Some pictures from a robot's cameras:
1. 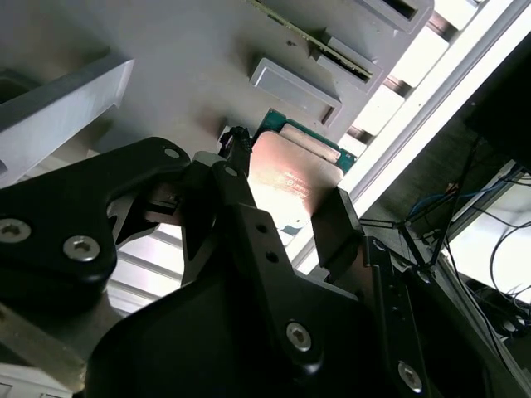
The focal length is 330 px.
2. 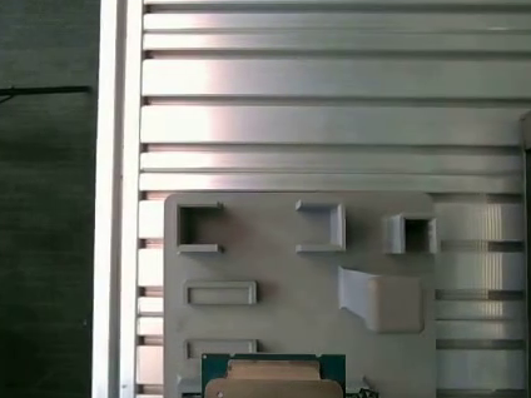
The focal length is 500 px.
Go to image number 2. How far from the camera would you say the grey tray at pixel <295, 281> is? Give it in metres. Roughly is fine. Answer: Roughly 0.40 m from the viewpoint.
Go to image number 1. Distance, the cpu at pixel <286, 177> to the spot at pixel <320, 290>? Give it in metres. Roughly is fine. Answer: Around 0.07 m.
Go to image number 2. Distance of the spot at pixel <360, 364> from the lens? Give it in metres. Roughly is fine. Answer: It's about 0.39 m away.
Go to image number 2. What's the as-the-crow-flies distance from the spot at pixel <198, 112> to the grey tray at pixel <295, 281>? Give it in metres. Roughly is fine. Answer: Around 0.16 m, point to point.
